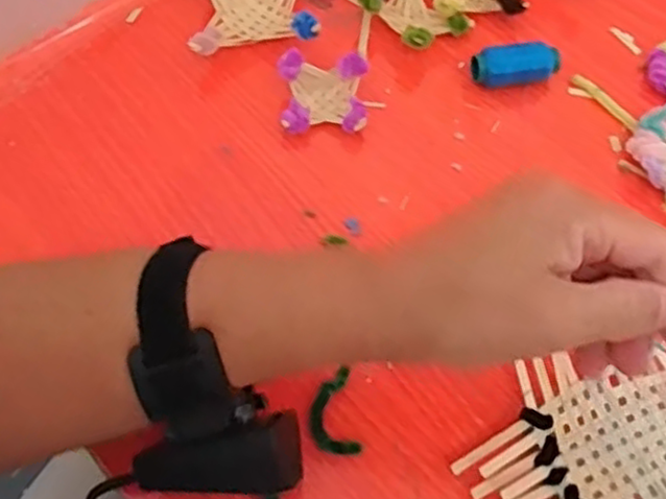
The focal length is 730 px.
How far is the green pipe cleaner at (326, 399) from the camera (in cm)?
36.7
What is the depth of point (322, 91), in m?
0.451
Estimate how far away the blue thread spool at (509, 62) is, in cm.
48.3
